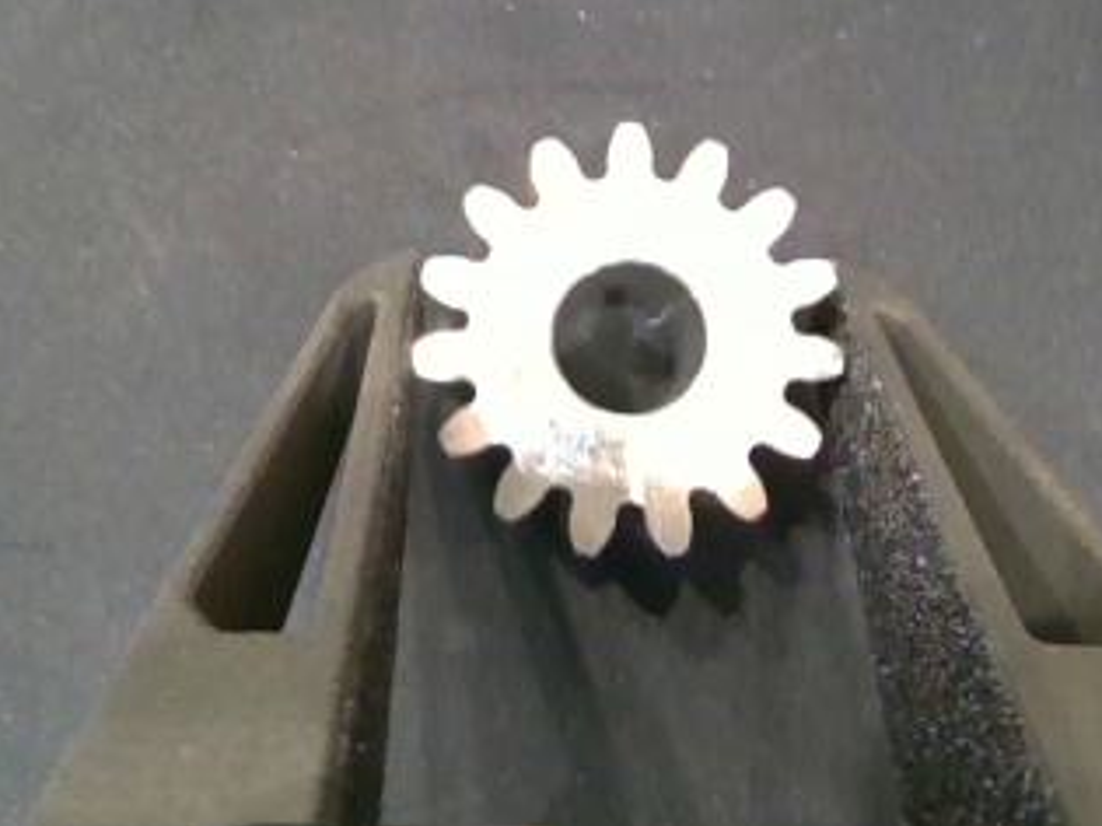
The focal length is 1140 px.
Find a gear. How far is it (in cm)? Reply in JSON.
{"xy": [627, 351], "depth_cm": 12.7}
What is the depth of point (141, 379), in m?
0.135
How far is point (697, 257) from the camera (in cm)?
11.3
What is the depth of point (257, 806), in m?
0.066
